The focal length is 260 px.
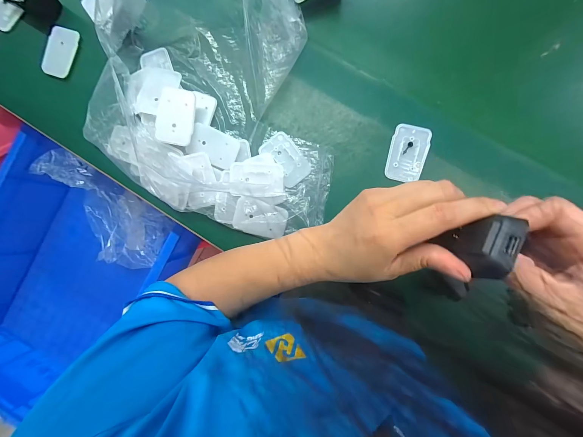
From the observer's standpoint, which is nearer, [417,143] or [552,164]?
[417,143]

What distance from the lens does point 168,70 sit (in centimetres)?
35.3

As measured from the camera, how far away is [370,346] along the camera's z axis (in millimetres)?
223

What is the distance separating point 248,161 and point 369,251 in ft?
0.713

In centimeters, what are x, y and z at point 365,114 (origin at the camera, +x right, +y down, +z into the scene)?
(9.4, -13.3, 33.3)

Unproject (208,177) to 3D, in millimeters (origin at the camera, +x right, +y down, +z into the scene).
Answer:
(-108, -54, 342)

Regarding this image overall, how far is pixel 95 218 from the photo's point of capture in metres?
0.582

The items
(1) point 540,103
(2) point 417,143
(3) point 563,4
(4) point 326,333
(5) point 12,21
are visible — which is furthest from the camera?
(1) point 540,103

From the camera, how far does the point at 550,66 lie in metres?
0.520

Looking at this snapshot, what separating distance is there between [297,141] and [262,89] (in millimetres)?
82

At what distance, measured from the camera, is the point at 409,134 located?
324mm

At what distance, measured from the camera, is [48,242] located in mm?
669

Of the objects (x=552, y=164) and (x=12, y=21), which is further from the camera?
(x=552, y=164)

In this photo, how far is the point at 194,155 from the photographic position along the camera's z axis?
1.092 ft

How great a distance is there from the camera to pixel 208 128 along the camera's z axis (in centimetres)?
34.1

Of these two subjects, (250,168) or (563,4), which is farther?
(563,4)

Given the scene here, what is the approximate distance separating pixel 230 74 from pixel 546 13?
2.033 feet

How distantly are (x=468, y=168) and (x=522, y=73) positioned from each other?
44.3 centimetres

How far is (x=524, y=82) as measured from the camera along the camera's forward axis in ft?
1.853

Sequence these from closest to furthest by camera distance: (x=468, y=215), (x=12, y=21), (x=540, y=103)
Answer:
1. (x=468, y=215)
2. (x=12, y=21)
3. (x=540, y=103)

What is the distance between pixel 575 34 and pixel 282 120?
0.578 meters

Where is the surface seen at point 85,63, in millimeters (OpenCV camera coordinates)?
(-300, -226, 380)

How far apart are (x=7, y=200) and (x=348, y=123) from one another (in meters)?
0.706
